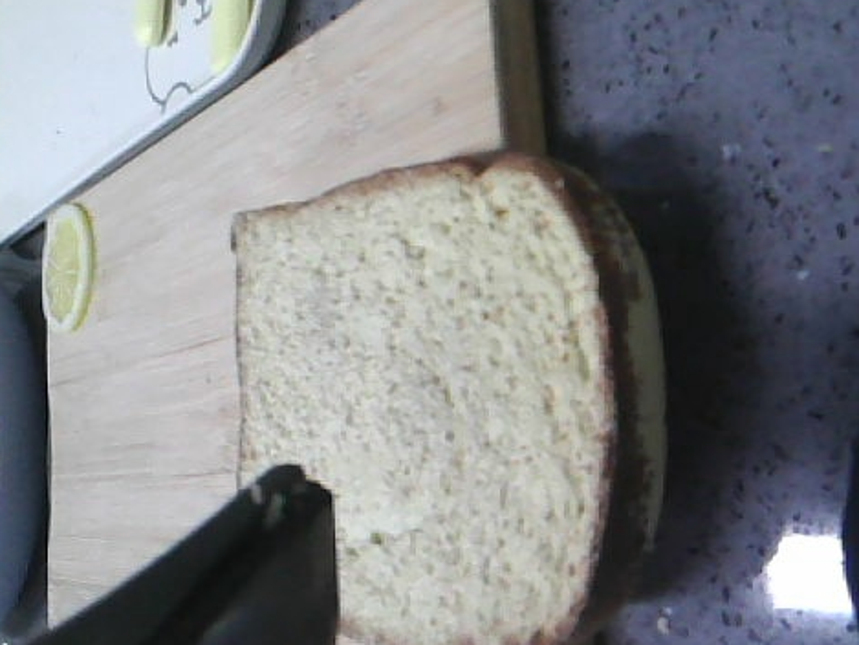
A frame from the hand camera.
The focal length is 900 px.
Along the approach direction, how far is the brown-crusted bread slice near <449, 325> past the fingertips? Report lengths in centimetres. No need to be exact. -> about 8 centimetres
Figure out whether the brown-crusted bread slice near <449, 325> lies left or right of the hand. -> left
